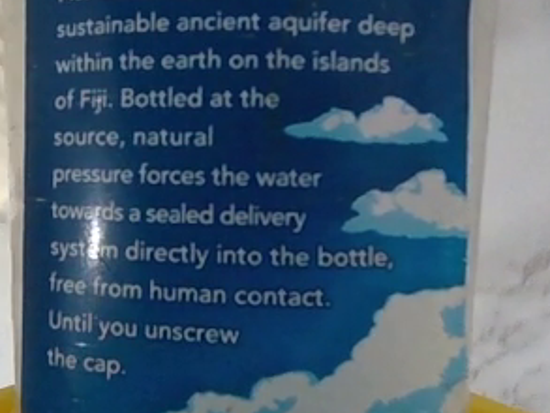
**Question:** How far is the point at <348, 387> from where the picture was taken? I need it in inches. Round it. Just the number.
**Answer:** 2

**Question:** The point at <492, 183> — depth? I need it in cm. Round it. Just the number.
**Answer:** 27

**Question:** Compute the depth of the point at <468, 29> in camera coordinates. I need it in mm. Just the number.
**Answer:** 62

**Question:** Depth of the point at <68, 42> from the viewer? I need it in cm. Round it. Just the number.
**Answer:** 6

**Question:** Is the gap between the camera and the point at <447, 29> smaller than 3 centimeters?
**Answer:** No.

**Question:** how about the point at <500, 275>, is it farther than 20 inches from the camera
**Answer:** No.

